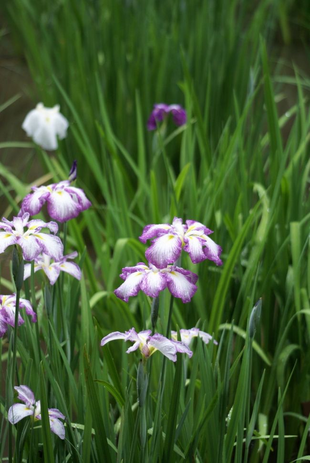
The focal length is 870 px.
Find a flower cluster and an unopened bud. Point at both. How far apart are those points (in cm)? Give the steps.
Flower cluster: at (34, 411), depth ≈ 137.1 cm
Unopened bud: at (254, 318), depth ≈ 139.3 cm
Difference in the image plane ≈ 37.8 cm
Depth difference = 139.3 - 137.1 = 2.2 cm
Total distance = sqrt(difference in the image plane^2 + depth difference^2) = sqrt(37.8^2 + 2.2^2) = 37.9 cm
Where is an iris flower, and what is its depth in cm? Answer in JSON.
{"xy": [149, 343], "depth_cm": 131.8}
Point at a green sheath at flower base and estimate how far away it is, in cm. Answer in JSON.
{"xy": [17, 267], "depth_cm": 133.0}
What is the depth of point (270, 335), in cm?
200.4
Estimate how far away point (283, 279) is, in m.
2.02
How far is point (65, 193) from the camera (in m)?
1.50
